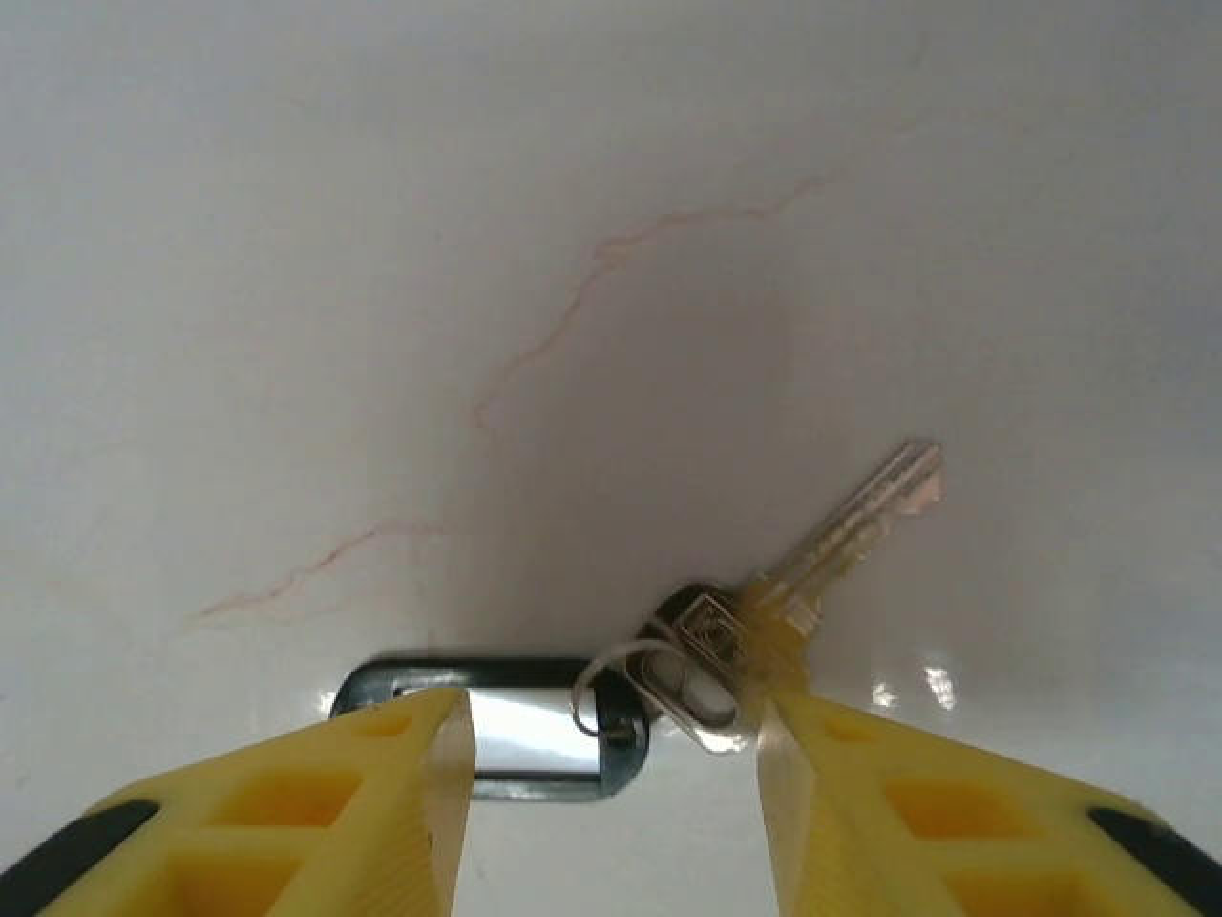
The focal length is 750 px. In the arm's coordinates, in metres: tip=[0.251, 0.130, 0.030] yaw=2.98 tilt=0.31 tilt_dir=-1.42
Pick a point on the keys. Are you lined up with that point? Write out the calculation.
Keys: pixel (659, 677)
Going straight down, the gripper lands at: (627, 677)
Offset right in the picture ≈ 0.005 m
Offset up in the picture ≈ 0.000 m
Picture right, in the arm's axes = (cos(yaw), sin(yaw)) = (cos(2.98), sin(2.98)) = (-0.987, 0.161)
Picture up, in the arm's axes = (-sin(yaw), cos(yaw)) = (-0.161, -0.987)
Move = offset right * picture right + offset up * picture up = 0.005 * (-0.987, 0.161) + 0.000 * (-0.161, -0.987) = (-0.005, 0.001) m
Target = tip + move = (0.251, 0.130) + (-0.005, 0.001) = (0.246, 0.131) m
Distance to move = sqrt((-0.005)^2 + 0.001^2) = 0.005 m
Lined up (within 0.02 m)? 0.005 < 0.02, so yes
